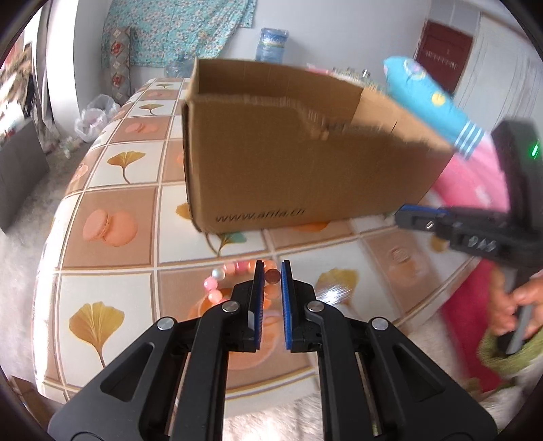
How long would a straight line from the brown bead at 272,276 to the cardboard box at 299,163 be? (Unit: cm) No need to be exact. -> 8
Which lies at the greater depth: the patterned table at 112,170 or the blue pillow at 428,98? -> blue pillow
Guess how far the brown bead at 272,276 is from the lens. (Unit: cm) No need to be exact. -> 13
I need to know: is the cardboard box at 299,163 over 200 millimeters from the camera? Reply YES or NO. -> NO
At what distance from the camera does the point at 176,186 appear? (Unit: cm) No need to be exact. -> 20
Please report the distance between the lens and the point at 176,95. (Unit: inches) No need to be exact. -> 15
